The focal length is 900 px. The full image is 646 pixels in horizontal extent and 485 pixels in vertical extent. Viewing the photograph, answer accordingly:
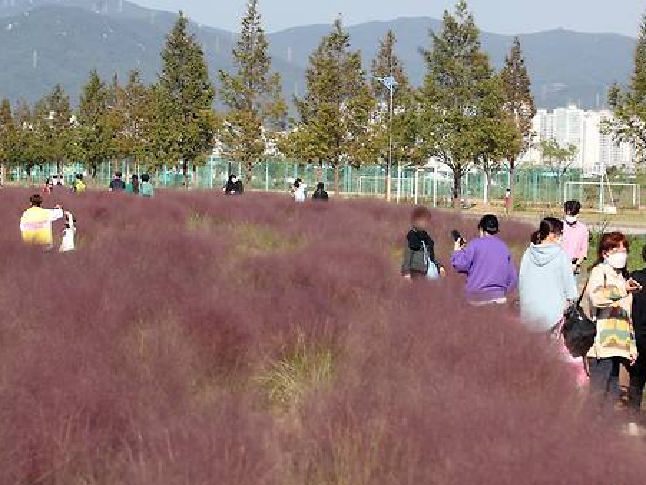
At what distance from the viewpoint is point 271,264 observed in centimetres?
1021

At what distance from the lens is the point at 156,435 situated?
157 inches

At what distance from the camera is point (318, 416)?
442 cm

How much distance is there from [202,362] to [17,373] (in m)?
1.84

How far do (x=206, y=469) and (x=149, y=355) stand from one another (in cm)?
221

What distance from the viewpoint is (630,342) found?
22.5 ft

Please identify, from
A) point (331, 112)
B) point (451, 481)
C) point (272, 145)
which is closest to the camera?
point (451, 481)

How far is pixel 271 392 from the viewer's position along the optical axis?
659cm

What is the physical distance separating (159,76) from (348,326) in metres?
42.1

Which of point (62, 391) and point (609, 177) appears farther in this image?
point (609, 177)

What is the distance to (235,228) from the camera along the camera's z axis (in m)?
19.3

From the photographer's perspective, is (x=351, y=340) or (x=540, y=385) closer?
(x=540, y=385)

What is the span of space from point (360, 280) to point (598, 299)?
10.7ft

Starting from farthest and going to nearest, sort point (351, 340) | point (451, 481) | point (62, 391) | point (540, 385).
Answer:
point (351, 340) → point (540, 385) → point (62, 391) → point (451, 481)

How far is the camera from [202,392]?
544 centimetres

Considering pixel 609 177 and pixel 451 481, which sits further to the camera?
pixel 609 177

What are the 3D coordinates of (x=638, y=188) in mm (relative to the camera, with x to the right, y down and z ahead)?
(19860, -3389, 57355)

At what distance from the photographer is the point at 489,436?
3.90 metres

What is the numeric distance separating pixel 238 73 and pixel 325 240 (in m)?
34.7

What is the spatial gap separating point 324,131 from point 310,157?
154 centimetres

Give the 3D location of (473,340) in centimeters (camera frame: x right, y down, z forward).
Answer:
(100, 65, 605)

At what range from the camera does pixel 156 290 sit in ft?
25.3

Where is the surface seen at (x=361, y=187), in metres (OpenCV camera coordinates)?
(2.78, -3.98, 65.23)
